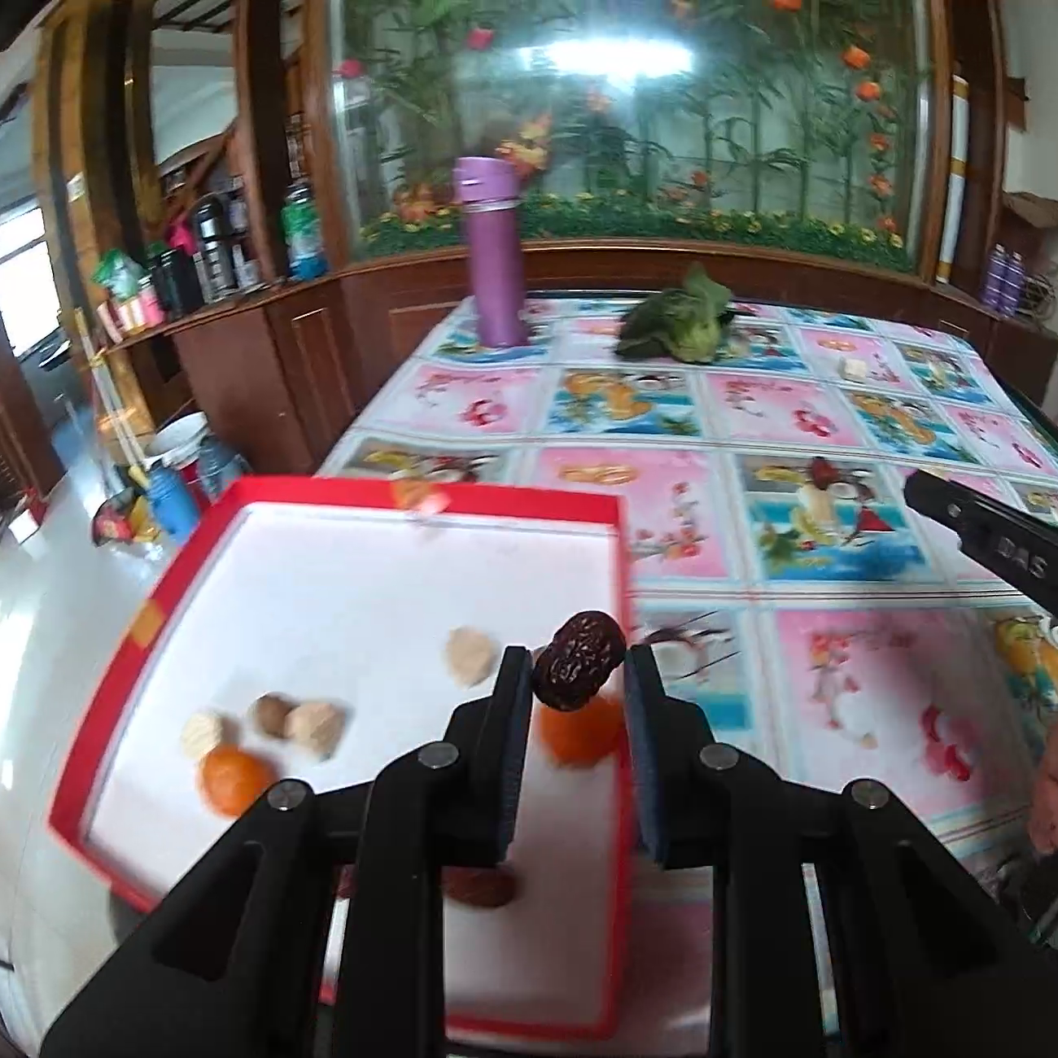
Which sits closer to the camera, the red-rimmed white tray at (173, 570) or the wrinkled dark red date at (578, 660), in this frame?

the wrinkled dark red date

With the gripper opened to 3 cm, will the wrinkled dark red date at (578, 660) fit between the fingers? Write 1 for yes and 0 for no.

1

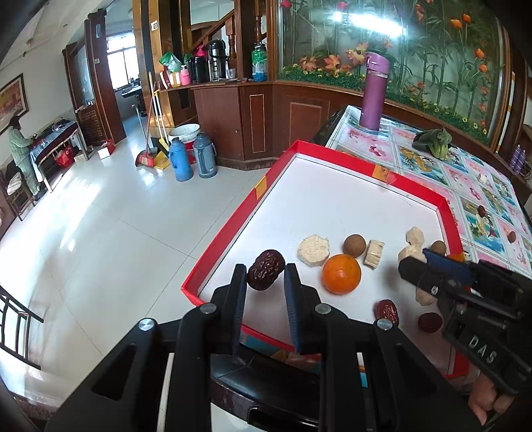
Which sits closer to the camera, the red-rimmed tray at (266, 187) or the orange at (341, 274), in this frame?

the orange

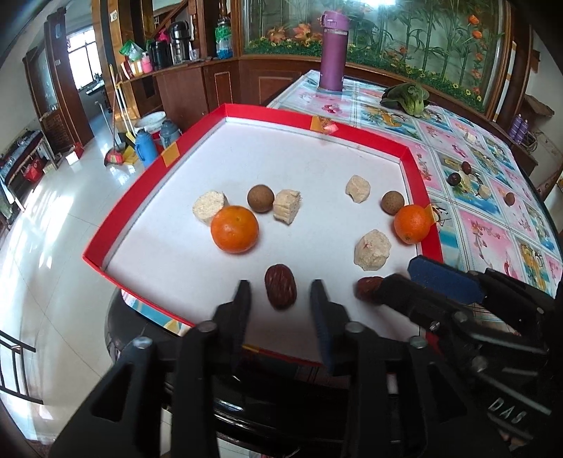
Which sits closer to the camera, the leafy green vegetable at (405, 97) or the dark red date at (280, 291), in this frame?

the dark red date

